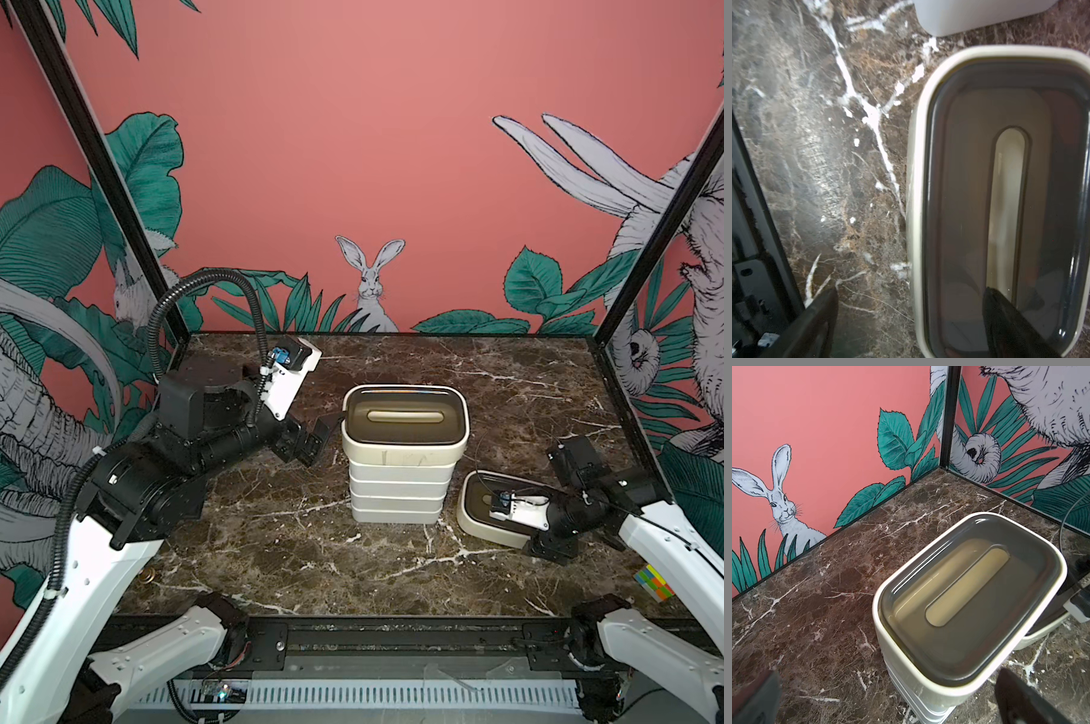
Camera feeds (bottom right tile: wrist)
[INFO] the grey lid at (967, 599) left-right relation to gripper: right
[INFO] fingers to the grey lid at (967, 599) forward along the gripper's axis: 11 centimeters
